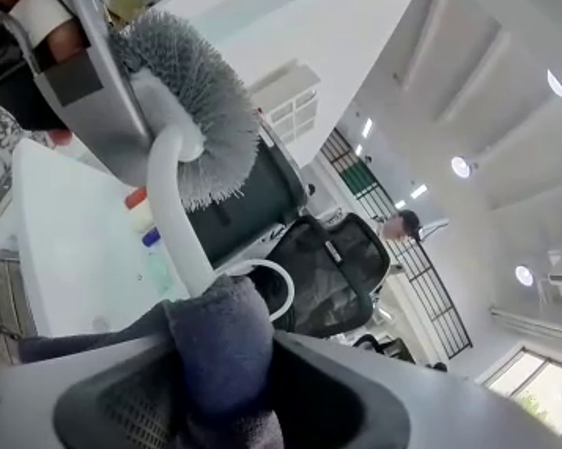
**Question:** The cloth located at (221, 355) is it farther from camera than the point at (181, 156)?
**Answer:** No

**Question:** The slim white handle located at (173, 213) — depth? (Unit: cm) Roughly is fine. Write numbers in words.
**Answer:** Nine centimetres

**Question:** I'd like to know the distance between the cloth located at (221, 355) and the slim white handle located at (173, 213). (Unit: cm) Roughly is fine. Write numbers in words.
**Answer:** Six centimetres

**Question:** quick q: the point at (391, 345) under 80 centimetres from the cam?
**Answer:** No

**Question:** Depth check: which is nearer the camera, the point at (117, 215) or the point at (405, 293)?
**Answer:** The point at (117, 215)

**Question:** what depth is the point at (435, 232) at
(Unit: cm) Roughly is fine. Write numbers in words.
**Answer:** Five hundred forty-nine centimetres

